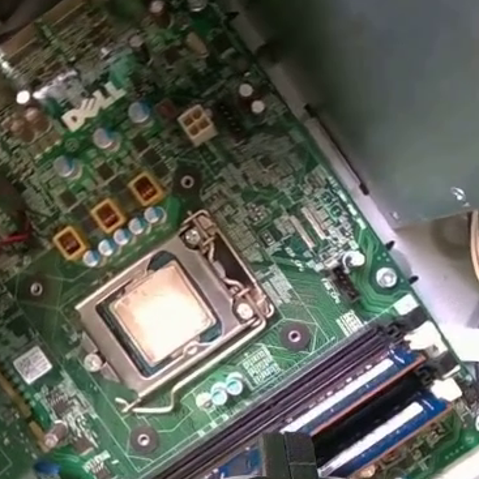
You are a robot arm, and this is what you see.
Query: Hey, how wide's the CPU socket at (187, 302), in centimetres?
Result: Around 6.7 cm.
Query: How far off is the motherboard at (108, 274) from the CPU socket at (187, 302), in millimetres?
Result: Around 34 mm.
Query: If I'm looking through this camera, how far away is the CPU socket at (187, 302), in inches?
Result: Around 8.0 in.
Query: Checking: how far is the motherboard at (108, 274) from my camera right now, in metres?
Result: Around 0.207 m.
